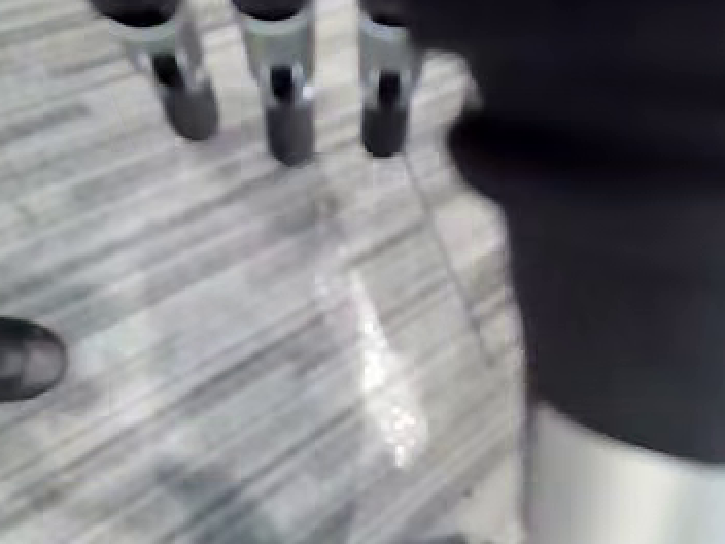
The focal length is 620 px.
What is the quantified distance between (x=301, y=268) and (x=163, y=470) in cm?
23.3

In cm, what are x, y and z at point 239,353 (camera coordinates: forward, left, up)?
(59.6, 12.0, -7.8)

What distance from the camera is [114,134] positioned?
1.779 ft

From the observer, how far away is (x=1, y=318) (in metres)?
0.475

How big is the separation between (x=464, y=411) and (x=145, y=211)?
1.403ft

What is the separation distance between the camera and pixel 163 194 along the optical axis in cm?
56.4

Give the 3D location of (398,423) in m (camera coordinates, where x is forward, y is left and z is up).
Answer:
(0.688, -0.038, -0.165)

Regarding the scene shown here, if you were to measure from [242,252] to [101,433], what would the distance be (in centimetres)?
20.7

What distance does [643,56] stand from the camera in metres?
0.047

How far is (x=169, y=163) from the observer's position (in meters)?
0.568

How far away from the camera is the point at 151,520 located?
54.4 centimetres

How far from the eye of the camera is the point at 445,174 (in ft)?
2.441

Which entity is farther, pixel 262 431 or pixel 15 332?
pixel 262 431

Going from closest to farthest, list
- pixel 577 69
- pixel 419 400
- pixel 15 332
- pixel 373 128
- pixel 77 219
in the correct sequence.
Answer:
pixel 577 69, pixel 373 128, pixel 15 332, pixel 77 219, pixel 419 400

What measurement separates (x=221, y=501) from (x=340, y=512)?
13.3 cm

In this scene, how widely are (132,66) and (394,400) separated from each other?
1.414ft

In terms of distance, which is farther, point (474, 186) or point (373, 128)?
point (373, 128)

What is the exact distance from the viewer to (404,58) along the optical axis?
15.1 cm

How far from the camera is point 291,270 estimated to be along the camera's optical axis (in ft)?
2.064

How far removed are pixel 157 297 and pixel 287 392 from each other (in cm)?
16.1

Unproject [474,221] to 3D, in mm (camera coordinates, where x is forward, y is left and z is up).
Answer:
(764, -135, 63)

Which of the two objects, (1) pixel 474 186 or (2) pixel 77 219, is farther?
(2) pixel 77 219

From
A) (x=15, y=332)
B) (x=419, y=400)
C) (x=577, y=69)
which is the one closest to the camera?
(x=577, y=69)
